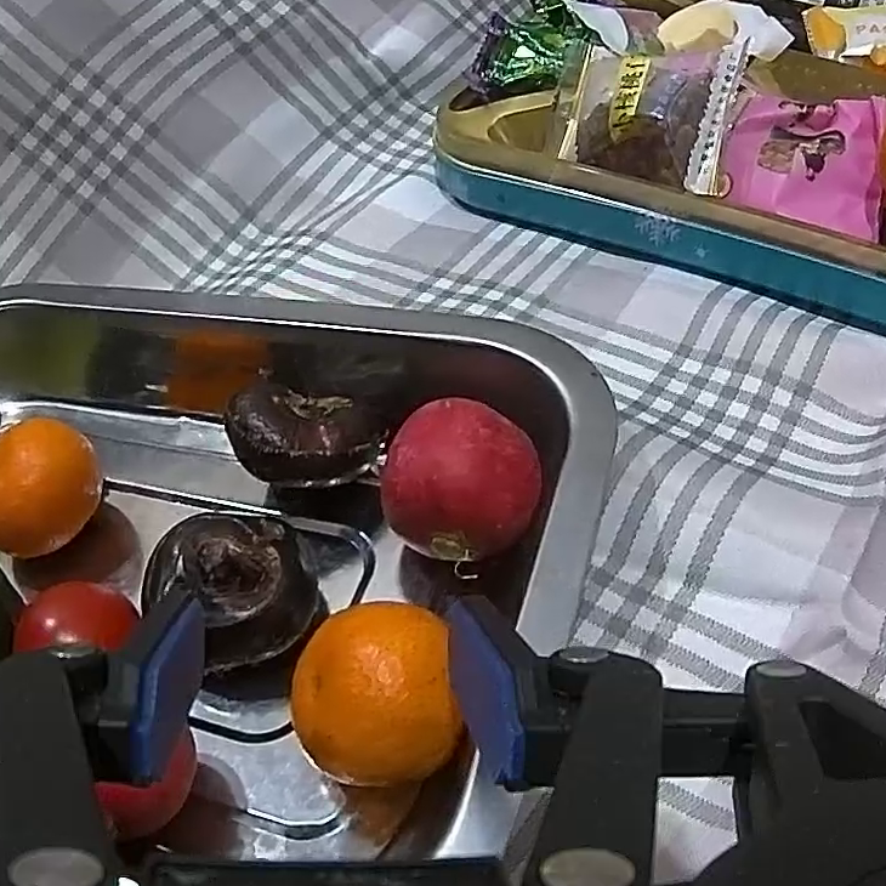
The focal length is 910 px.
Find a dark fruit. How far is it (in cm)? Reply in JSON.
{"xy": [240, 568], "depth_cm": 22.0}
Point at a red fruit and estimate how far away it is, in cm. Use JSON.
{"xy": [463, 469], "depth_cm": 21.3}
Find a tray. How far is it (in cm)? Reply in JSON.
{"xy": [138, 370], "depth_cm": 30.3}
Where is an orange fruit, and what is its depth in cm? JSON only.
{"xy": [375, 716], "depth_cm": 17.0}
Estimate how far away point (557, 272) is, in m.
0.321
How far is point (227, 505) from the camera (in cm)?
26.7
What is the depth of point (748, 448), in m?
0.242
